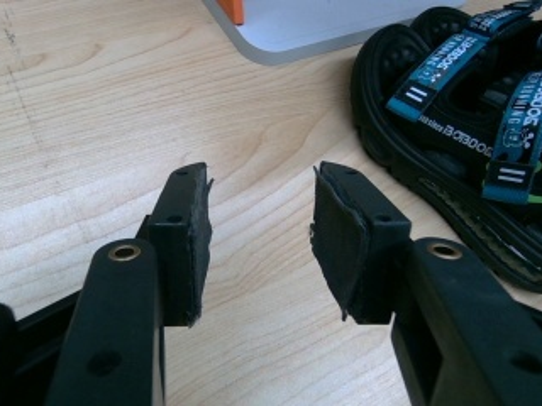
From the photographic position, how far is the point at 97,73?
213mm

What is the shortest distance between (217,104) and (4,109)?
11.9 centimetres

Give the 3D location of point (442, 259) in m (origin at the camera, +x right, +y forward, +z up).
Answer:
(0.033, 0.073, -0.011)

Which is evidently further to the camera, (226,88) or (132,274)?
(226,88)

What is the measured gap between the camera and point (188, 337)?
162 millimetres

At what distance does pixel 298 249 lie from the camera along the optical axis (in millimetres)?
199

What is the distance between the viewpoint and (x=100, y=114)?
0.660 ft

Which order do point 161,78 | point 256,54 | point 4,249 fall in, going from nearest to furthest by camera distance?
point 4,249
point 161,78
point 256,54

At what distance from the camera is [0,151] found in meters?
0.174

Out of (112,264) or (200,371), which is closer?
(112,264)

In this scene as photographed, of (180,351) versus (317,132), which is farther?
(317,132)

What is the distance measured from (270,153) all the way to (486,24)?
152 mm

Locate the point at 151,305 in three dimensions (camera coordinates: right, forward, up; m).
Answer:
(-0.020, 0.059, -0.017)

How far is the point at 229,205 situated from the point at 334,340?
86 mm

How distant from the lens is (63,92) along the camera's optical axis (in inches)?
7.89

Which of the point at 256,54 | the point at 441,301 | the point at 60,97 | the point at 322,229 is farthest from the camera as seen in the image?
the point at 256,54

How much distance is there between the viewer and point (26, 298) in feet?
0.488

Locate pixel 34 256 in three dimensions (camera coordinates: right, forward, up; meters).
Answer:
(-0.107, 0.157, -0.024)

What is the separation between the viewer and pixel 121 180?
18.6 centimetres

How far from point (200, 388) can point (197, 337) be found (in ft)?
0.068

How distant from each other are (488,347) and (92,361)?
56 millimetres

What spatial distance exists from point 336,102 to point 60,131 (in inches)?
6.95

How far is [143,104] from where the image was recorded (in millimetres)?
213
